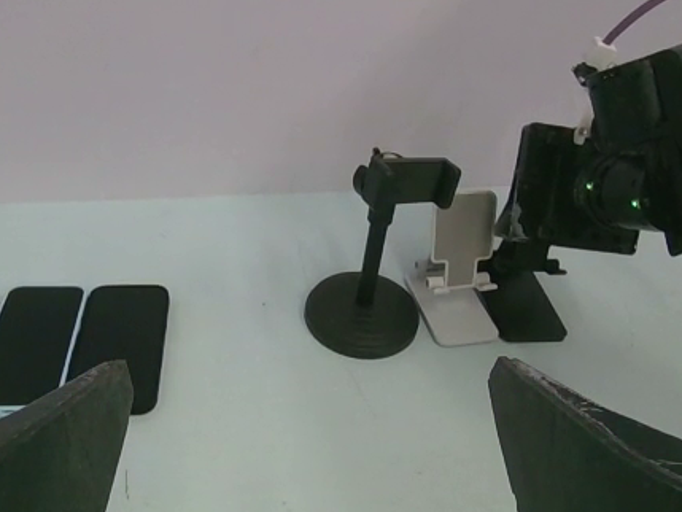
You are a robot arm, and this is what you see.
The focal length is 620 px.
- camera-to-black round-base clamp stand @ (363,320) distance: 58.5 cm
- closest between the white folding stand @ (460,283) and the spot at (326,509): The spot at (326,509)
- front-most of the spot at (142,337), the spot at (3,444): The spot at (3,444)
